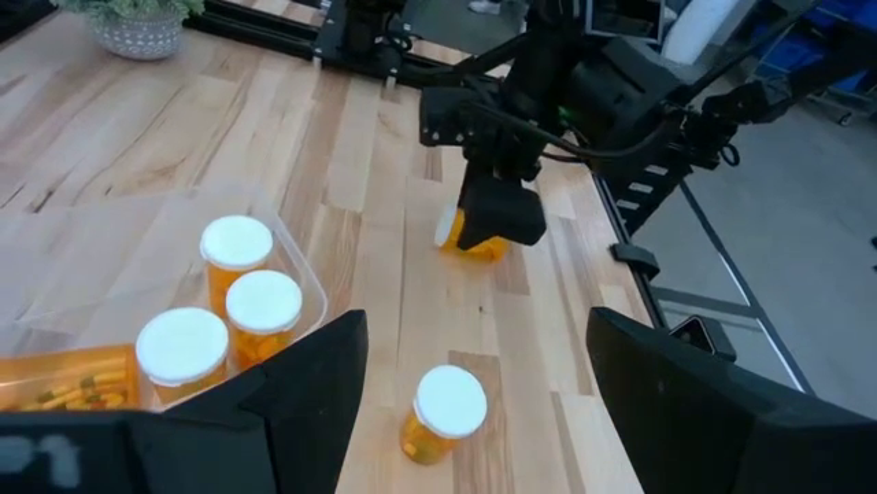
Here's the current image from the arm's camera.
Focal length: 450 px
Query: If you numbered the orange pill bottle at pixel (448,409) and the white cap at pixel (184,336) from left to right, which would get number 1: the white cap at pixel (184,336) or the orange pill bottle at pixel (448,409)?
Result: The white cap.
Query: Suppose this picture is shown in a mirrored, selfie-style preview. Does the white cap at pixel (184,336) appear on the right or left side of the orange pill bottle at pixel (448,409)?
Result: Right.
